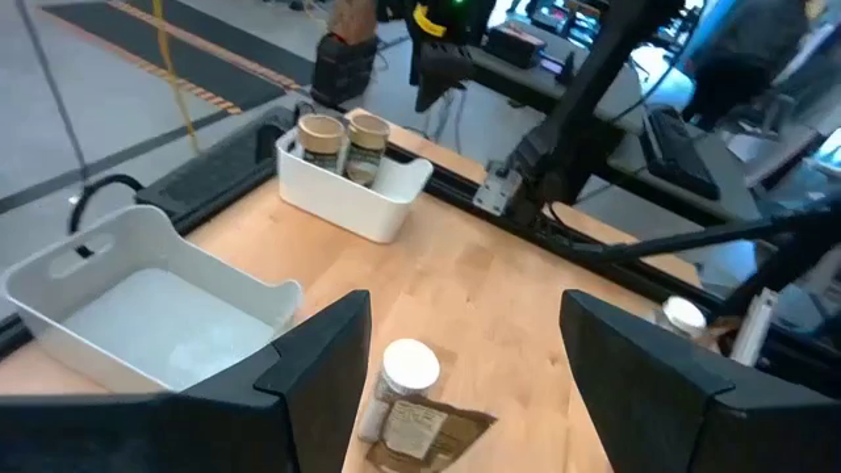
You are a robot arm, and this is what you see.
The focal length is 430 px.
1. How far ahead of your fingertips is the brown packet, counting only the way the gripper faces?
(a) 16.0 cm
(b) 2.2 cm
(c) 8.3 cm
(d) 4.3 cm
(a) 16.0 cm
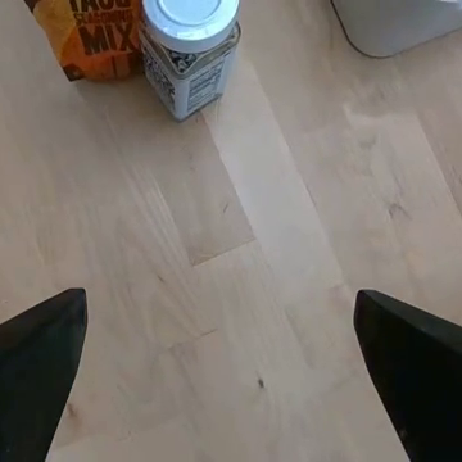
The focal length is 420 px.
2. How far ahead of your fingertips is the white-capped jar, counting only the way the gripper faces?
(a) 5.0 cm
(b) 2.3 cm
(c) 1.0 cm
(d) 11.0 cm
(d) 11.0 cm
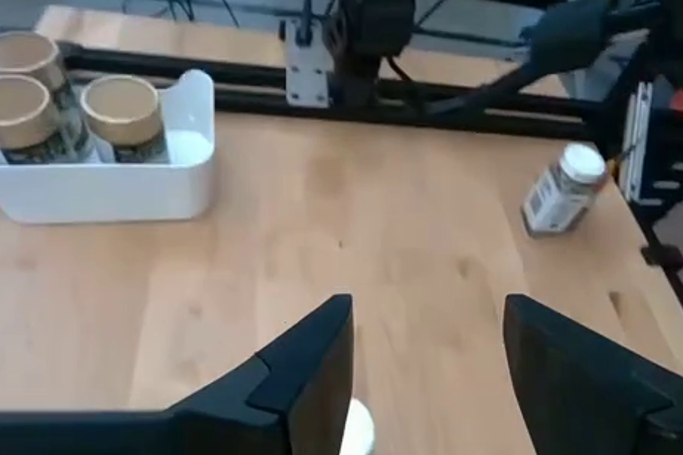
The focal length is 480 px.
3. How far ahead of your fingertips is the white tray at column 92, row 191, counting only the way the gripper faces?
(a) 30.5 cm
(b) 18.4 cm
(a) 30.5 cm
